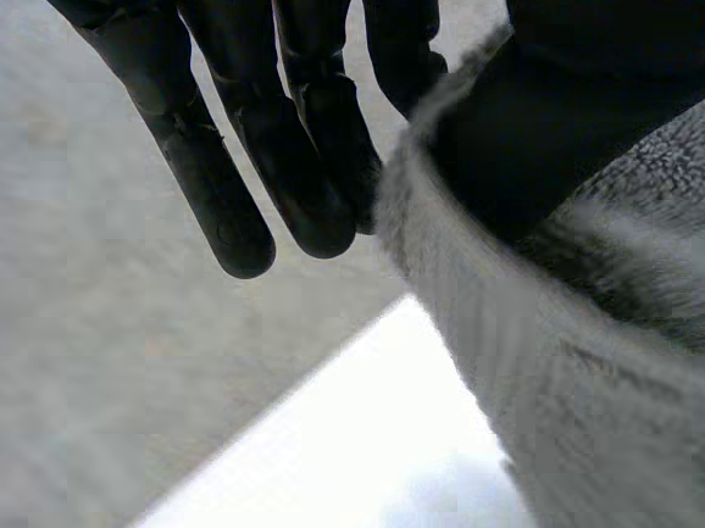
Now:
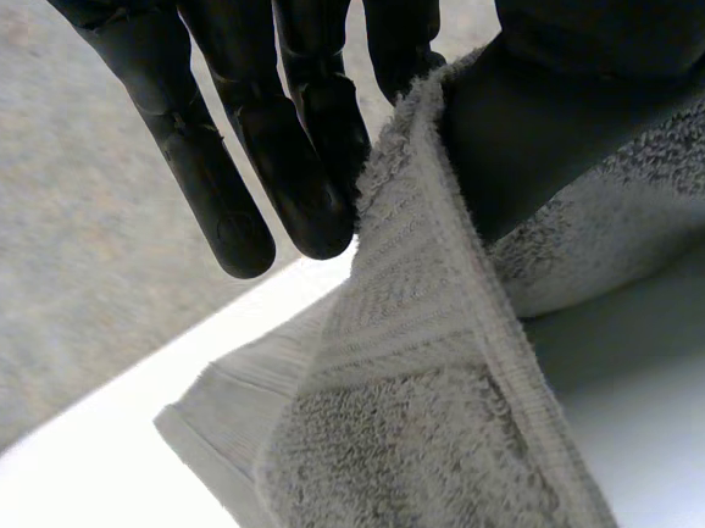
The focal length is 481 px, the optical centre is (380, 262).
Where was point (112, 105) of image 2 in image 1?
[150, 190]
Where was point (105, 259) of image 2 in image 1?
[155, 359]
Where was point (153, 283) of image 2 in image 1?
[208, 379]
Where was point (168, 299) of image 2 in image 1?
[227, 394]
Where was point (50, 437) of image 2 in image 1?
out of view
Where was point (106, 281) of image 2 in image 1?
[158, 383]
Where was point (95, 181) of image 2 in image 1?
[138, 275]
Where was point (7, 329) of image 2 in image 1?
[57, 451]
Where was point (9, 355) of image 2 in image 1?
[60, 479]
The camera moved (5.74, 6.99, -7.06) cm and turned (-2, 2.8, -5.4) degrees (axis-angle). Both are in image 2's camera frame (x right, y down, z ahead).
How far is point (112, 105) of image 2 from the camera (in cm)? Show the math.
In image 1: (150, 190)
Lens distortion: small
Corrected for the turn = (150, 190) rotated by (2, -2.8, 5.4) degrees = (128, 148)
Parallax in y = 148 - 105 = 43 px
Pixels from centre = 148 - 262 = -114 px
Depth = (focal length · move down - pixels from centre · move ahead) / parallax = (481 · 6.99 - (-114) · (-7.06)) / 43 = (3362.19 - 804.84) / 43 = 2557.35 / 43 = 59.5 cm
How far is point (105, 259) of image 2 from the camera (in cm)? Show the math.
In image 1: (155, 359)
Lens distortion: small
Corrected for the turn = (155, 359) rotated by (2, -2.8, 5.4) degrees = (119, 321)
Parallax in y = 321 - 259 = 62 px
Pixels from centre = 321 - 262 = 59 px
Depth = (focal length · move down - pixels from centre · move ahead) / parallax = (481 · 6.99 - 59 · (-7.06)) / 62 = (3362.19 - (-416.54)) / 62 = 3778.73 / 62 = 60.9 cm
